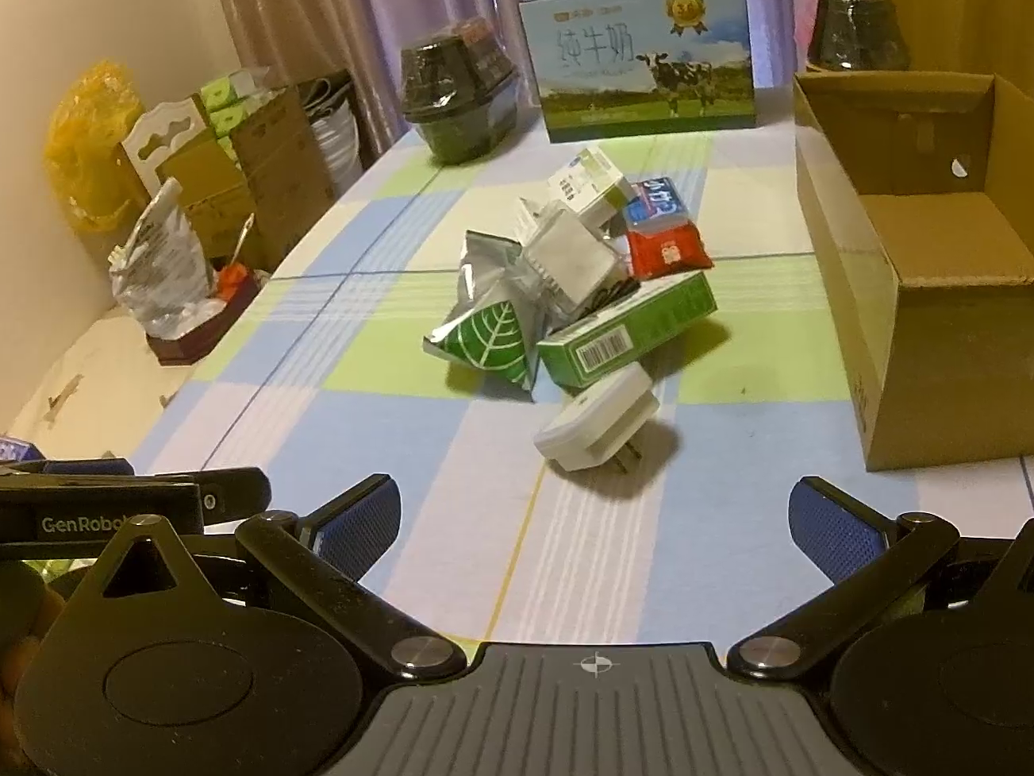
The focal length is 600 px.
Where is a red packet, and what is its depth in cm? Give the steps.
Location: (678, 249)
Edges: (631, 257), (703, 244)
Apparent size = sqrt((703 - 631)^2 + (257 - 244)^2) = 73 px
True size: about 6.1 cm
Distance = focal length * true size / apparent size = 600 * 6.1 / 73 = 50.1 cm
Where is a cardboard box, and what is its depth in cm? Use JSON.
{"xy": [1017, 303], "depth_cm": 21.8}
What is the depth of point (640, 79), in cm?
67.2
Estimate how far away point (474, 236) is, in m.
0.53
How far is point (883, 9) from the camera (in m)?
0.53
